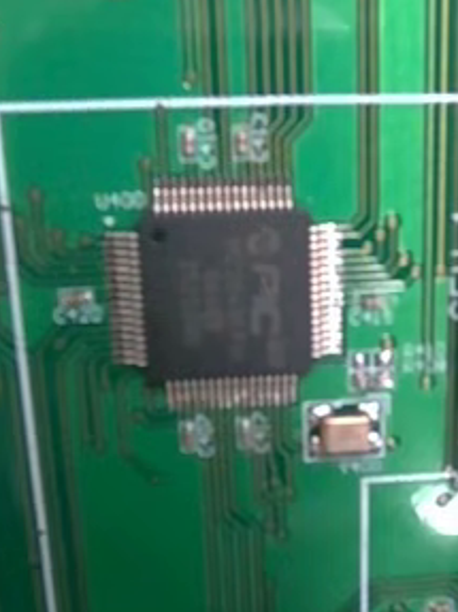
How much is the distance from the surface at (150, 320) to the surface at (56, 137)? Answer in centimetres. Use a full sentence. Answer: The surface at (150, 320) and the surface at (56, 137) are 1.2 cm apart.
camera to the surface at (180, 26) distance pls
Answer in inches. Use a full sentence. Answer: In camera coordinates, the surface at (180, 26) has a depth of 1.9 in.
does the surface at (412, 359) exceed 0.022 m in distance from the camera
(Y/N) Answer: Y
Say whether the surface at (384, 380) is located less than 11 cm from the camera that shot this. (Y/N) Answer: Y
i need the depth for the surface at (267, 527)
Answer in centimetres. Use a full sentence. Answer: From the viewpoint of this photo, the surface at (267, 527) is 5.4 cm away.
